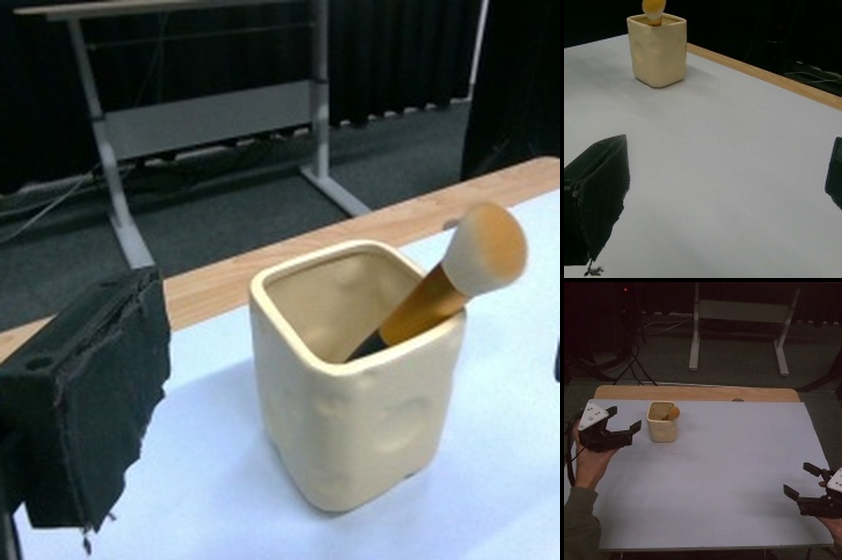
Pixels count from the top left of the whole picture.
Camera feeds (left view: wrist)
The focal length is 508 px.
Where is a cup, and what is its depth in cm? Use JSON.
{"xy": [358, 369], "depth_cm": 19.8}
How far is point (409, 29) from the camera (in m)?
2.32
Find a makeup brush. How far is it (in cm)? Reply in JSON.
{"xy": [453, 278], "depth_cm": 21.1}
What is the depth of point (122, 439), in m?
0.08
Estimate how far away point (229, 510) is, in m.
0.27
